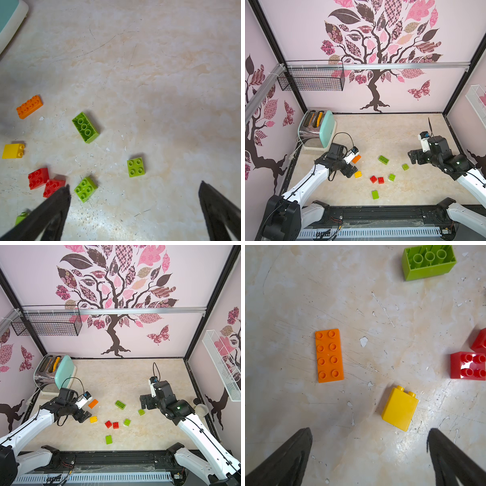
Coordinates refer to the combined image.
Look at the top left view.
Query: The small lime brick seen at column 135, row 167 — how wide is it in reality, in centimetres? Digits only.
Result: 3.2
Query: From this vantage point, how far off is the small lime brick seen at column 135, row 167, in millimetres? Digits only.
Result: 273
